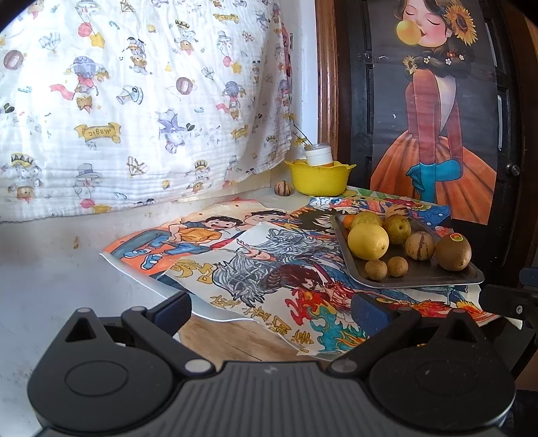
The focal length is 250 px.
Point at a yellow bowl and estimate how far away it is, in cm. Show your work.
Position in the image: (311, 181)
Opposite edges: (291, 176), (347, 179)
Size in pixels = √((347 - 291)² + (179 - 176)²) = 56 px
True size ≈ 16.8 cm
Depth = focal length × true size / size in pixels = 250 × 16.8 / 56 = 75.0 cm
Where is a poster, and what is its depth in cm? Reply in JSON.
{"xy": [436, 116], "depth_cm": 78.3}
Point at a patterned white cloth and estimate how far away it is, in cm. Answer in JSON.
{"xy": [129, 104], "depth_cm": 28.9}
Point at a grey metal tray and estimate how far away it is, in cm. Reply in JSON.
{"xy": [423, 273], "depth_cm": 29.5}
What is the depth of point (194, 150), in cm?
40.4
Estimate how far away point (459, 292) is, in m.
0.24
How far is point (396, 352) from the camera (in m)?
0.06
